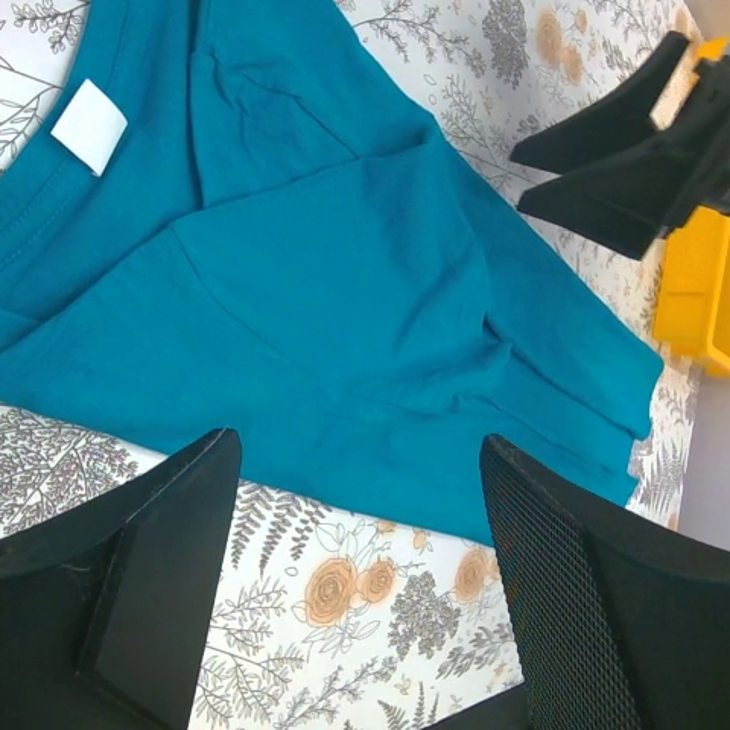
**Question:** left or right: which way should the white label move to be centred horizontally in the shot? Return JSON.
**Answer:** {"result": "right"}

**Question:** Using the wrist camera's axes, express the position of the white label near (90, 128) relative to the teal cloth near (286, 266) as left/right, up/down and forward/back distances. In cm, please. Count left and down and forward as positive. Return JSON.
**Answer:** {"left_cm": 6.4, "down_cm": -3.9, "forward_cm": -7.1}

